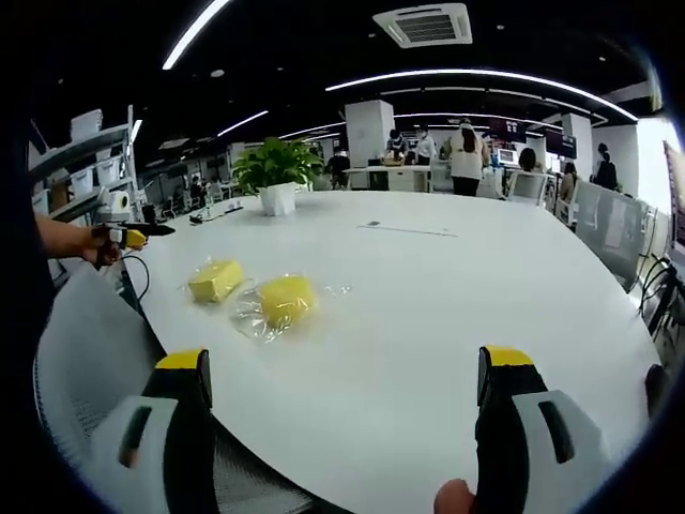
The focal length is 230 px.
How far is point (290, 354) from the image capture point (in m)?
0.24

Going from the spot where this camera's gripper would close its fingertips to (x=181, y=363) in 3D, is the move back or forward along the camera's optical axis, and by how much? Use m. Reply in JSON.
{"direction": "back", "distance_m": 0.053}

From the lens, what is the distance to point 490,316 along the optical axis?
0.25 meters

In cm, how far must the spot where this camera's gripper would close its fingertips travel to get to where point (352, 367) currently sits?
10.8

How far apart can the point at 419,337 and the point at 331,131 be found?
623.3 centimetres

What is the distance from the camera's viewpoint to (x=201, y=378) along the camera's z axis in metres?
0.07

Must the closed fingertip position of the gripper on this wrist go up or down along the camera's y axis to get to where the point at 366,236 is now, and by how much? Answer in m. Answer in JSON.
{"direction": "up", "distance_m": 0.101}

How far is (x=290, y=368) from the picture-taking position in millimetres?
218

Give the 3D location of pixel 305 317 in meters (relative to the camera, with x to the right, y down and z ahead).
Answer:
(-0.053, 0.089, 0.301)

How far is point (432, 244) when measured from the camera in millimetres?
495

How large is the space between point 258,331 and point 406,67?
4.38 metres

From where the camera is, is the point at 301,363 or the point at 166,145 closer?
the point at 301,363

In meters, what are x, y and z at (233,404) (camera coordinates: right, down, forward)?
(-0.111, 0.152, 0.169)

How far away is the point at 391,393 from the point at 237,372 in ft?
0.55

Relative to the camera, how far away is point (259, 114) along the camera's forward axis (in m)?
4.40

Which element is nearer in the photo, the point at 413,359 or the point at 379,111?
the point at 413,359

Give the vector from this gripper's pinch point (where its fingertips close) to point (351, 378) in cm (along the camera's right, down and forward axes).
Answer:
(-0.4, 7.0, 7.4)

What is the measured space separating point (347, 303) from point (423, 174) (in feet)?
11.35

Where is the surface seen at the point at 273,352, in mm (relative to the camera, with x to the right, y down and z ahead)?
(-84, 118, 241)

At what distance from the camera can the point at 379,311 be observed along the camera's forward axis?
30.2 cm

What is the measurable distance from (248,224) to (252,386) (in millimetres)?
771

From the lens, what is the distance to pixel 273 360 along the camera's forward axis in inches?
9.04

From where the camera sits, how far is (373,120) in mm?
4786

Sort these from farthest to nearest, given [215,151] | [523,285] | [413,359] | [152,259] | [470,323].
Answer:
[215,151], [152,259], [523,285], [470,323], [413,359]

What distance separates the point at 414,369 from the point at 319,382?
0.10 m

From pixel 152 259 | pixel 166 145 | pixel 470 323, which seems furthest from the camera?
pixel 166 145

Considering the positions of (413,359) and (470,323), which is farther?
(470,323)
